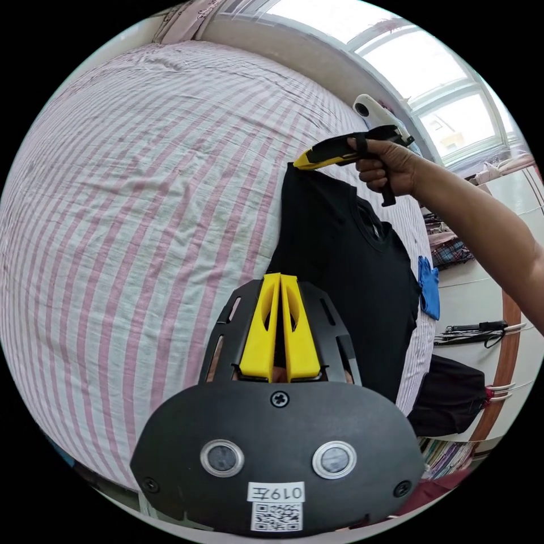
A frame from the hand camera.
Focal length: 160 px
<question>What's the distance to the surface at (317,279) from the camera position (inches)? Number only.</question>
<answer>9.5</answer>
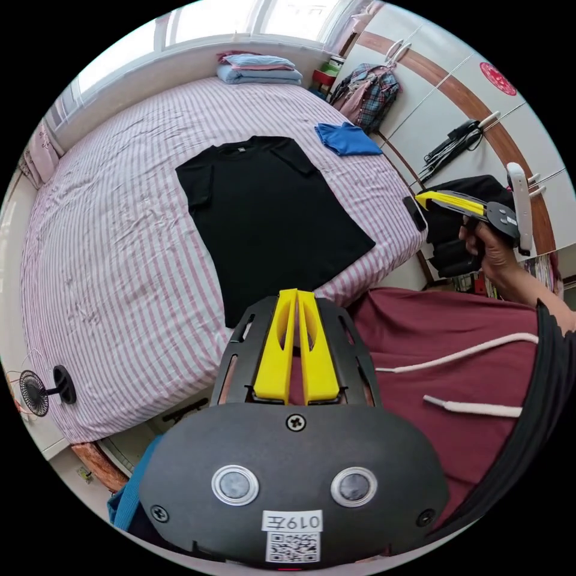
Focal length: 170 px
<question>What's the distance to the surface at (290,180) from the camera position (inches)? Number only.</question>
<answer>22.2</answer>
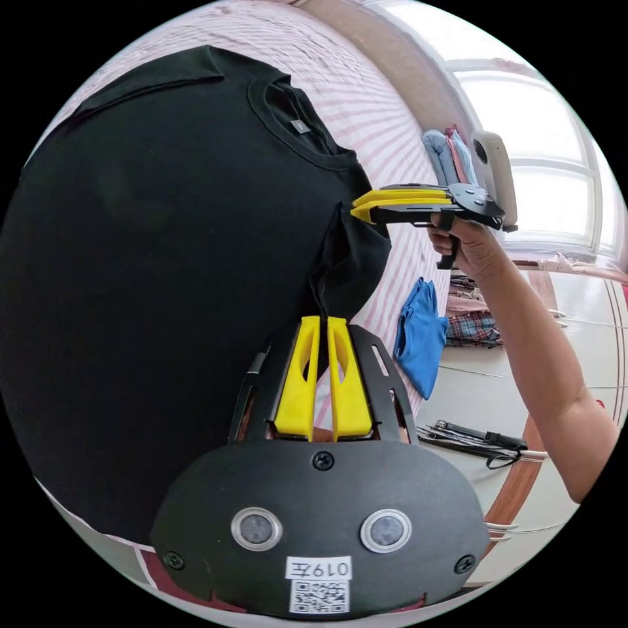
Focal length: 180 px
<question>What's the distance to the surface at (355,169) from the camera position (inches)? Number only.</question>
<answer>8.4</answer>
